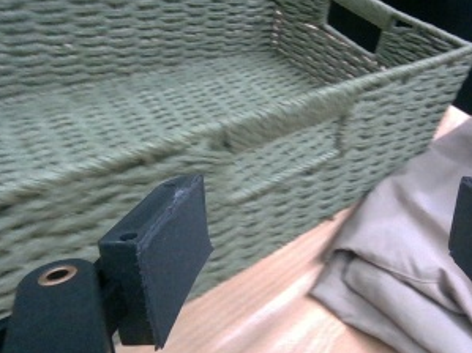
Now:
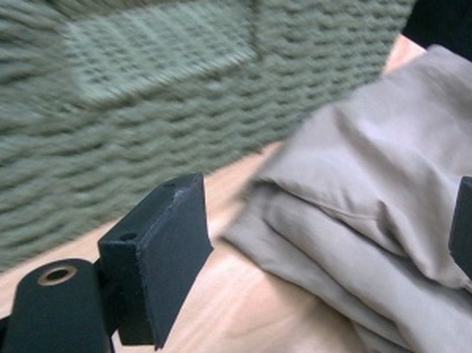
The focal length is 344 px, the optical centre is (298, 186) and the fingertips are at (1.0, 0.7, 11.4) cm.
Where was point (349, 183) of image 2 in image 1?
[414, 252]
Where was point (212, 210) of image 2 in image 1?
[299, 270]
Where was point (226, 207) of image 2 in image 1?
[310, 268]
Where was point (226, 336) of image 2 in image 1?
out of view
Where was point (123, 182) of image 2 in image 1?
[239, 251]
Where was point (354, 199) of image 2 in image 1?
[420, 267]
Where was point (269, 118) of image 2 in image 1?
[341, 193]
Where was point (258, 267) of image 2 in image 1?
[340, 320]
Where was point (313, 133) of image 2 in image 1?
[378, 205]
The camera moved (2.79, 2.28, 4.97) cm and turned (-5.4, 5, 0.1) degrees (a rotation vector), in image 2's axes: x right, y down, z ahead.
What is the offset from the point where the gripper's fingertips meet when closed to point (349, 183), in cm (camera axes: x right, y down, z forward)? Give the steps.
In image 1: (414, 252)
Lens distortion: small
Without the rotation = (414, 252) rotated by (5.4, -5, -0.1) degrees = (380, 217)
Shift in y = 217 − 183 = 34 px
Pixels from centre = 217 − 186 = 31 px
Depth = (focal length × move down − pixels from centre × move ahead) / shift = (344 × 2.28 − 31 × 4.97) / 34 = (784.32 − 154.07) / 34 = 630.25 / 34 = 18.5 cm
Right of the camera = (x − centre x) × depth / focal length = (349 − 298) × 18.5 / 344 = 2.7 cm
Down from the camera = (y − centre y) × depth / focal length = (183 − 186) × 18.5 / 344 = -0.2 cm
From the fingertips = (right, down, depth) − fingertips = (2.7, -0.2, 18.5) − (1.0, 0.7, 11.4) = (1.7, -0.9, 7.1) cm
Would closing now pinch that exact spot? no
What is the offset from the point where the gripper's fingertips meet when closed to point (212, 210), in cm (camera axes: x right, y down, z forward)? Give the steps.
In image 1: (299, 270)
Lens distortion: small
Without the rotation = (299, 270) rotated by (5.4, -5, -0.1) degrees = (269, 237)
Shift in x = 269 − 212 = 57 px
Pixels from centre = 269 − 298 = -29 px
Depth = (focal length × move right − pixels from centre × move ahead) / shift = (344 × 2.79 − (-29) × 4.97) / 57 = (959.76 − (-144.13)) / 57 = 1103.89 / 57 = 19.4 cm
Right of the camera = (x − centre x) × depth / focal length = (212 − 298) × 19.4 / 344 = -4.8 cm
Down from the camera = (y − centre y) × depth / focal length = (210 − 186) × 19.4 / 344 = 1.4 cm
From the fingertips = (right, down, depth) − fingertips = (-4.8, 1.4, 19.4) − (1.0, 0.7, 11.4) = (-5.8, 0.7, 8.0) cm
Would closing now pinch that exact spot? no
